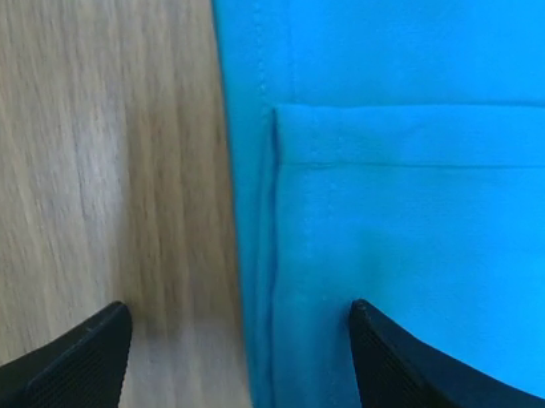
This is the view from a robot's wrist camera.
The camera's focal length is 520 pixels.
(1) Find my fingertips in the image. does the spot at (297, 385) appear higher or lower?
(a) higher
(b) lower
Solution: b
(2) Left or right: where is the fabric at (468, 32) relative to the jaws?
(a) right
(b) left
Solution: a
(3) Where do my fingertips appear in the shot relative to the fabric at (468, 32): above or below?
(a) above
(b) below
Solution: b
